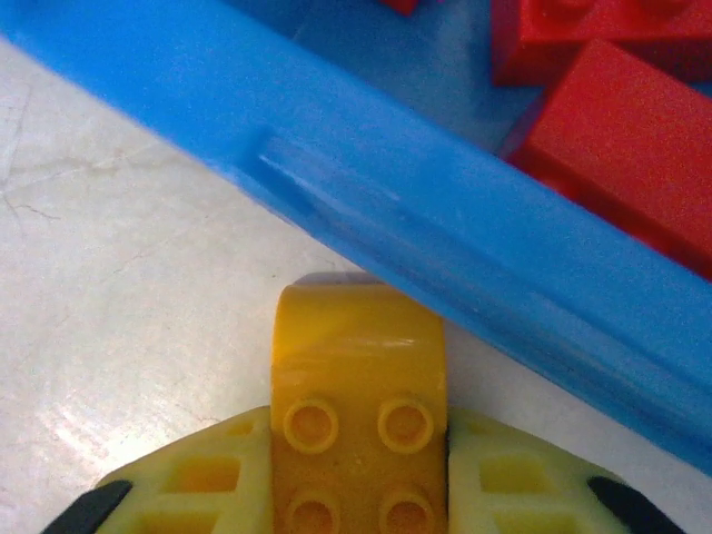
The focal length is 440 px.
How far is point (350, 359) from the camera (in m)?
0.07
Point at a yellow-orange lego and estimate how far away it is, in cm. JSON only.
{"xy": [359, 395], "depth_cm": 7.5}
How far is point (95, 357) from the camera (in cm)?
10.0
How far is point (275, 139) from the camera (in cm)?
4.4
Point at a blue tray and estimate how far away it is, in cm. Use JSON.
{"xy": [369, 160], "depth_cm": 4.4}
